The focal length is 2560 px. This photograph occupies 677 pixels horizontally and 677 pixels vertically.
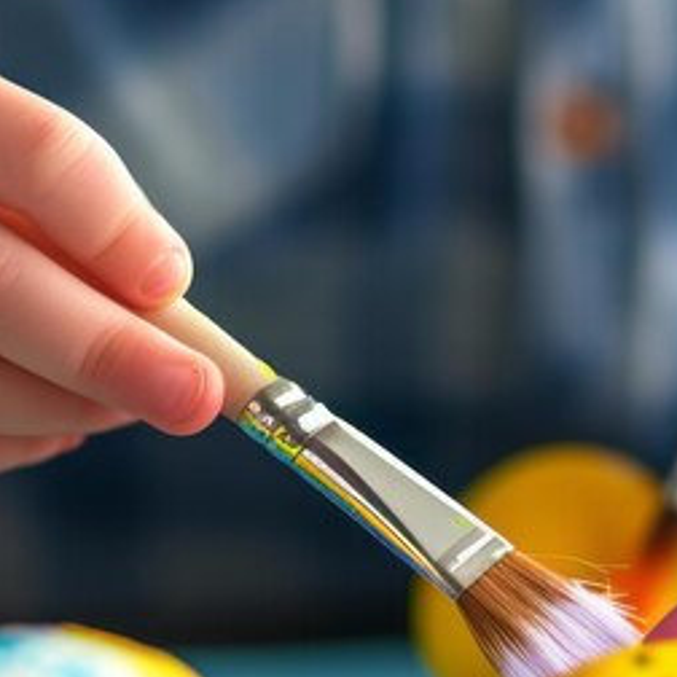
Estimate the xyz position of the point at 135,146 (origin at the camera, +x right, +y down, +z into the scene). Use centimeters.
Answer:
(-8, -8, 102)

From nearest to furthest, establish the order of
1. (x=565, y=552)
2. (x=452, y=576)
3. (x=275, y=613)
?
(x=452, y=576)
(x=565, y=552)
(x=275, y=613)

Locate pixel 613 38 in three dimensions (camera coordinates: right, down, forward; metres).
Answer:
(0.11, -0.12, 1.03)

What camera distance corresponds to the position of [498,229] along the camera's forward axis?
106cm

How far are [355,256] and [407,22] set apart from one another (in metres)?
0.10

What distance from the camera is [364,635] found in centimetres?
93

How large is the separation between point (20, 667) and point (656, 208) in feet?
2.14

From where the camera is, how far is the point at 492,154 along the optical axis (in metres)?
1.05

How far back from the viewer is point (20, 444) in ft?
1.88

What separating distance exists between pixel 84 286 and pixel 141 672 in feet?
0.41

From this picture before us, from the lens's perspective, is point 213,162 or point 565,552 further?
point 213,162

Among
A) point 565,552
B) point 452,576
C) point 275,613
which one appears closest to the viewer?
point 452,576

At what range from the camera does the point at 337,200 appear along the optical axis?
1.05 m

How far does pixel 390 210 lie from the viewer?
41.2 inches

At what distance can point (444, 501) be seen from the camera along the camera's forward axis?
499 mm

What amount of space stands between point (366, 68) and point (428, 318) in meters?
0.11

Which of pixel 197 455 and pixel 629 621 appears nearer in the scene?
pixel 629 621

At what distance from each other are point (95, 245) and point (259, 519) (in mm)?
576

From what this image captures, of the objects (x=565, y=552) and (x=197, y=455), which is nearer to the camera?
(x=565, y=552)

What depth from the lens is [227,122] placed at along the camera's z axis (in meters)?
1.03

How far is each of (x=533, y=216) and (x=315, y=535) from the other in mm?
167

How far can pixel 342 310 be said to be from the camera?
105 cm

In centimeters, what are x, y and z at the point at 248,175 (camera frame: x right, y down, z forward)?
(-4, -7, 103)
